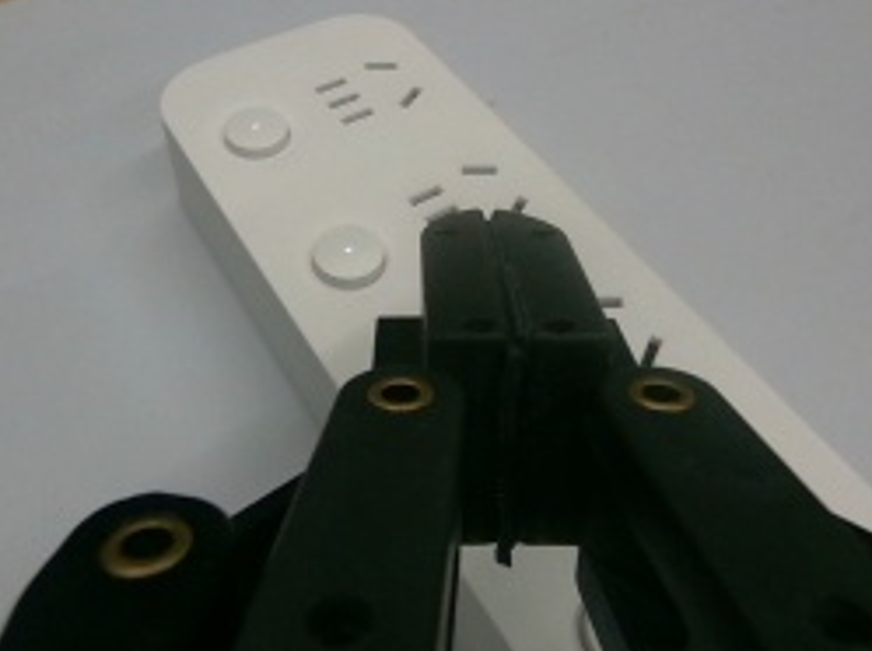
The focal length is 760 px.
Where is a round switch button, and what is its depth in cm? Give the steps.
Location: (348, 253)
Endpoints: (313, 257), (383, 257)
Size in the image = 383 - 313 = 70 px
Real size ≈ 1.4 cm
Depth = focal length · real size / size in the image = 760 · 1.4 / 70 = 15.2 cm
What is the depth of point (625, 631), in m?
0.07
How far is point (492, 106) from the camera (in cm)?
23.2
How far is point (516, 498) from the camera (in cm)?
8.4
